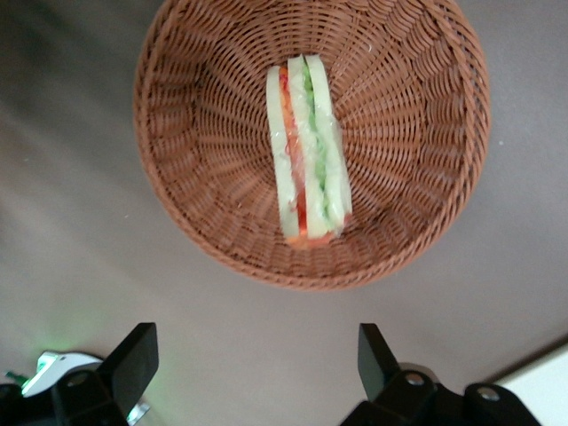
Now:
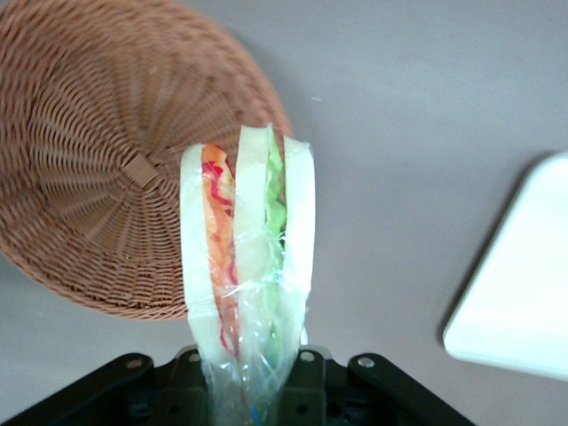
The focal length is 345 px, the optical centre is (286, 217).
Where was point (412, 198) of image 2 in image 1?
[529, 271]
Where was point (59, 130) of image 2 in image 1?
[245, 64]
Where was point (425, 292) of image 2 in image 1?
[484, 353]
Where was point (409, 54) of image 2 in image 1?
out of view
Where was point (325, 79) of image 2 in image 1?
[523, 131]
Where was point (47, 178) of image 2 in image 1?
[206, 102]
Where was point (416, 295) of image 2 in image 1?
[474, 352]
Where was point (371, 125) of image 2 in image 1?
[537, 192]
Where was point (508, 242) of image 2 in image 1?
out of view
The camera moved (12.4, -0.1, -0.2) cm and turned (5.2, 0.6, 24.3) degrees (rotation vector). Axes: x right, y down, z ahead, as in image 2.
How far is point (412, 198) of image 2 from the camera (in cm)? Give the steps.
Same point in image 1: (529, 271)
Lens distortion: small
Corrected for the turn = (529, 271) rotated by (-5.2, -0.6, -24.3) degrees = (532, 197)
Shift in x = 532 - 412 = 120 px
Pixels from centre = 532 - 286 = 246 px
Depth = (focal length * move right - pixels from centre * move ahead) / shift = (345 * 12.4 - 246 * (-0.2)) / 120 = (4278 - (-49.2)) / 120 = 4327.2 / 120 = 36.1 cm
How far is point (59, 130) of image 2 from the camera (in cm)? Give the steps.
Same point in image 1: (245, 64)
Lens distortion: small
Corrected for the turn = (245, 64) rotated by (-5.2, -0.6, -24.3) degrees = (192, 129)
Shift in x = 192 - 59 = 133 px
Pixels from centre = 192 - 286 = -94 px
Depth = (focal length * move right - pixels from centre * move ahead) / shift = (345 * 12.4 - (-94) * (-0.2)) / 133 = (4278 - 18.8) / 133 = 4259.2 / 133 = 32.0 cm
